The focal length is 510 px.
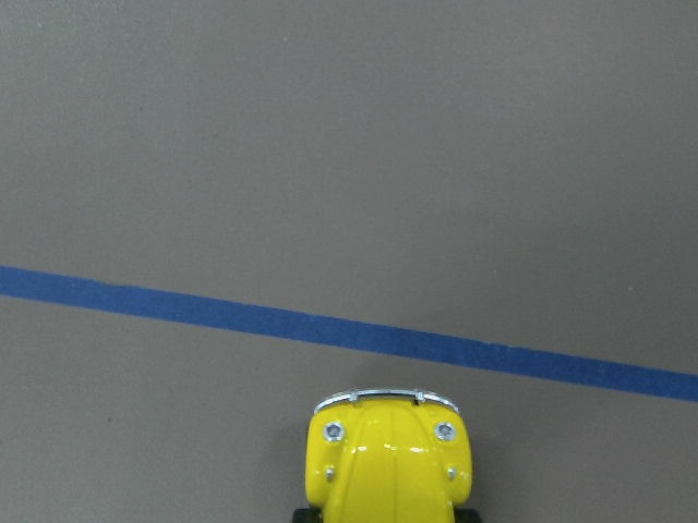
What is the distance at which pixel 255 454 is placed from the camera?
176 millimetres

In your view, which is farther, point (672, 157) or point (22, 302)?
point (672, 157)

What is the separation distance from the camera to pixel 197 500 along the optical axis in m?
0.173

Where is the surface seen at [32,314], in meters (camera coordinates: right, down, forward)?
(-0.108, 0.017, 0.171)

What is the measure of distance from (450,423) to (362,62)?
12.8 cm

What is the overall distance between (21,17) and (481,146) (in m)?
0.170

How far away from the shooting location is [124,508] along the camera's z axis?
0.561ft

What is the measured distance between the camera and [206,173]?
0.586 feet

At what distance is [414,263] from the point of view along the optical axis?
0.184 metres

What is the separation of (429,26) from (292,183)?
78 mm

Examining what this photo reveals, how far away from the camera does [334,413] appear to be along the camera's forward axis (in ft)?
0.485

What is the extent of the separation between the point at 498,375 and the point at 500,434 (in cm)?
2.1

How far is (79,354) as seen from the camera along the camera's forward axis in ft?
0.565

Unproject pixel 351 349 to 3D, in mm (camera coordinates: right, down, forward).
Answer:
(1, 30, 180)

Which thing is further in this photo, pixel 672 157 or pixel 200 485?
pixel 672 157

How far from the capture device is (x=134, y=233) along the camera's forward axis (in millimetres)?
176

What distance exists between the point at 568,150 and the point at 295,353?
0.415 ft

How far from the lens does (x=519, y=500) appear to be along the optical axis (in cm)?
18.3

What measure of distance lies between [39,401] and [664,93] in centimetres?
25.4

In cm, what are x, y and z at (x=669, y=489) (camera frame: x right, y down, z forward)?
(11.9, 8.5, 18.8)
